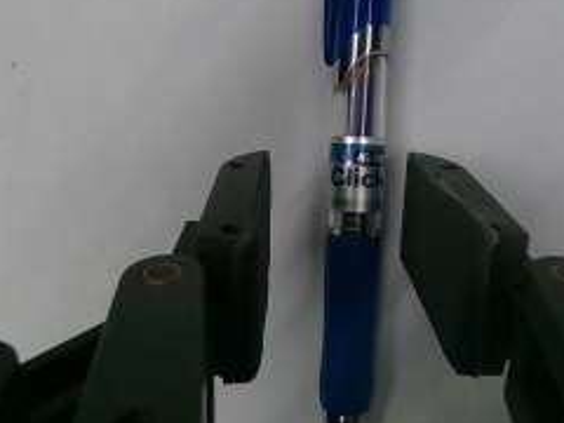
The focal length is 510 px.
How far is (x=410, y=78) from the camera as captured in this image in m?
0.109

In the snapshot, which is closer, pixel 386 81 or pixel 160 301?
pixel 160 301

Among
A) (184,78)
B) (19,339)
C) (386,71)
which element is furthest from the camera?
(19,339)

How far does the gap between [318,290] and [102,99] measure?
75mm

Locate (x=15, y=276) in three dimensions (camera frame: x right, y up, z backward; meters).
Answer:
(-0.076, -0.018, -0.149)

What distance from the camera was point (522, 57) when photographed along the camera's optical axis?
101mm

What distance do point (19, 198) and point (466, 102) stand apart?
12.1 centimetres

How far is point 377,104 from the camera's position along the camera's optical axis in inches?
4.13

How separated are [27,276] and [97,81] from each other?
0.193ft

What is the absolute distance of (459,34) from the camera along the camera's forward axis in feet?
0.344

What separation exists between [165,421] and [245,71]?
0.089 meters

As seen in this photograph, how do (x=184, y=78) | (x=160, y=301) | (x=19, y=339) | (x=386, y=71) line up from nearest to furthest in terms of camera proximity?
(x=160, y=301)
(x=386, y=71)
(x=184, y=78)
(x=19, y=339)

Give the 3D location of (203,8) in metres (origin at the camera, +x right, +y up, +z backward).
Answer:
(-0.019, 0.050, -0.123)

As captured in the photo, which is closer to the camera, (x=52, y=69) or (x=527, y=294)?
(x=527, y=294)

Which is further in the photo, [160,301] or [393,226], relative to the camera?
[393,226]

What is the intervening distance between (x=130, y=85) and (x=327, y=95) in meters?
0.052

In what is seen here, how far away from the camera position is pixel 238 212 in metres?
0.079

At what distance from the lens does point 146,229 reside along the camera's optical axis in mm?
134

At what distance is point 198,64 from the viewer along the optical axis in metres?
0.125

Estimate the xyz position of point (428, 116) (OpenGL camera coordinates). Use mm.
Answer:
(32, 21, -109)

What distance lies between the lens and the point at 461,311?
78 mm

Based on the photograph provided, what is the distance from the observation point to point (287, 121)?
11.9 cm
